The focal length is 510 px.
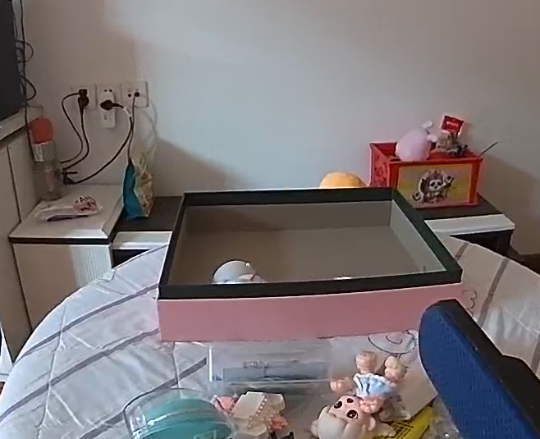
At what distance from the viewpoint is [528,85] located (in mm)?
1676

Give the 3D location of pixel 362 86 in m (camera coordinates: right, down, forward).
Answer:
(0.314, -0.434, 1.623)

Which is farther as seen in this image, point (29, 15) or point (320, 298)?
point (29, 15)

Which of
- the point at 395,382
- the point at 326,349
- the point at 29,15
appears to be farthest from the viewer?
the point at 29,15

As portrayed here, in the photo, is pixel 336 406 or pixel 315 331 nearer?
pixel 336 406

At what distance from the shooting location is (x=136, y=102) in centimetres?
157.1

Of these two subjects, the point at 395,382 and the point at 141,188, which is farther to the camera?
the point at 141,188

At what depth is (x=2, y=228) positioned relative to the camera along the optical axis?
49.97 inches

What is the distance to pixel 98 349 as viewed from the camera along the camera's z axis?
0.430 m

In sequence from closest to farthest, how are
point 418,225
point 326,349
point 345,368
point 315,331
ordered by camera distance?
point 326,349
point 345,368
point 315,331
point 418,225

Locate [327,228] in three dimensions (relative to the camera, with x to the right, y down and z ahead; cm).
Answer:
(7.8, 1.3, 67.6)

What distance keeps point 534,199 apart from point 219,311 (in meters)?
1.799

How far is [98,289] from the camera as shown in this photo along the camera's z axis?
0.531m

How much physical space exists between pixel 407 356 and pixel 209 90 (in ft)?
4.296

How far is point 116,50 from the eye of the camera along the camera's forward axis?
1.505m

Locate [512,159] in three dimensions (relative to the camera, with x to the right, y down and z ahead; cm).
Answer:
(93.6, -20.2, 177.3)

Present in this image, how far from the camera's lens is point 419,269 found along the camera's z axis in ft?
1.865

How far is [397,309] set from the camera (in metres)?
0.459

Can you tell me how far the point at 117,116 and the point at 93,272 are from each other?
530mm

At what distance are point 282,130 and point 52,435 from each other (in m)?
1.415

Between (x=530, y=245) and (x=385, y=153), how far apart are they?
2.782 feet

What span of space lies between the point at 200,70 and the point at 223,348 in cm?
132.5

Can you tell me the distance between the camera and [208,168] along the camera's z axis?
5.501 ft
